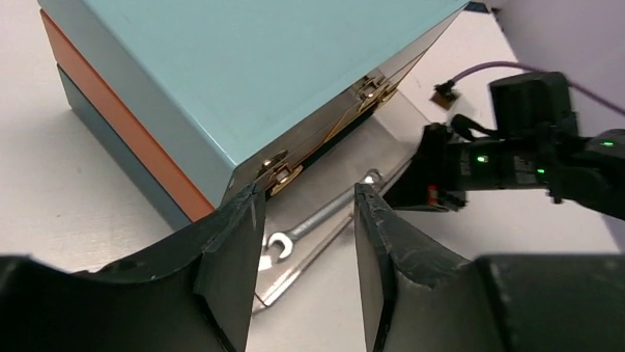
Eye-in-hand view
- claw tip to the wrench located at 318,216 distance (inches): 14.4
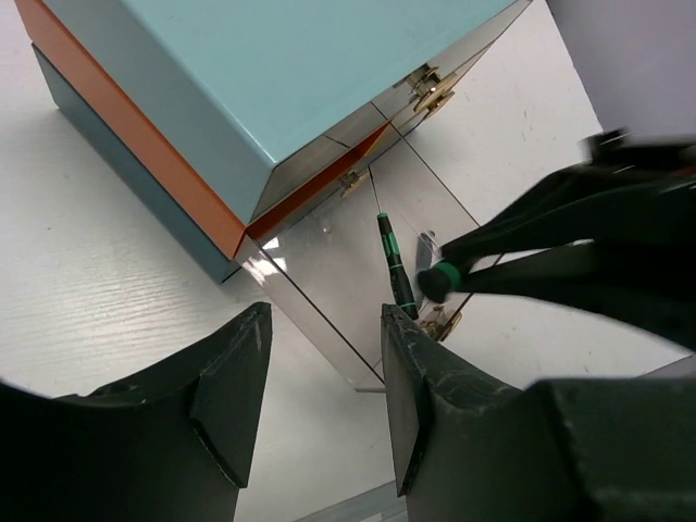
- claw tip to the drawer located at 327,262 distance (inches): 12.0
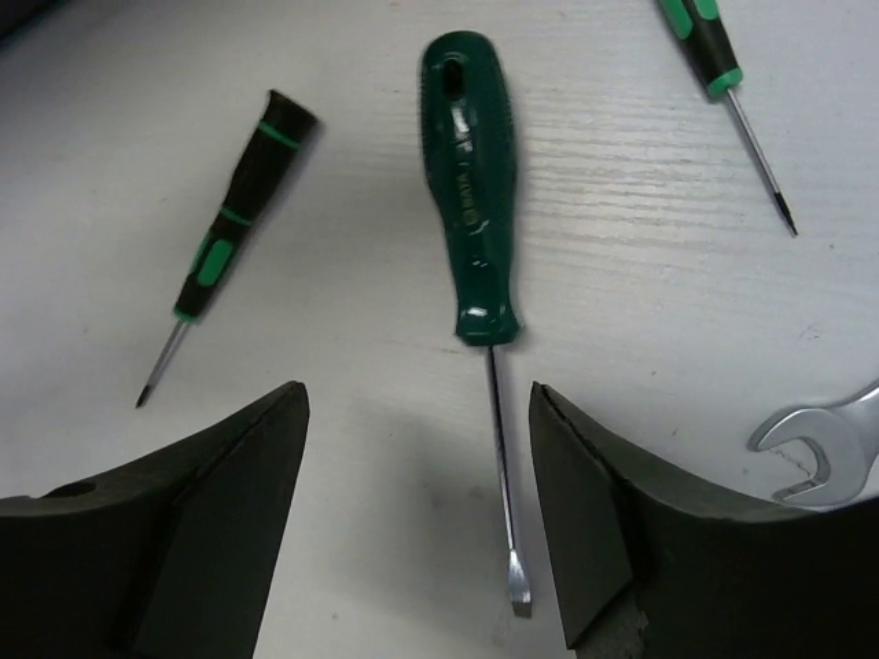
- claw tip to the wrench located at 824,440 distance (inches): 4.9
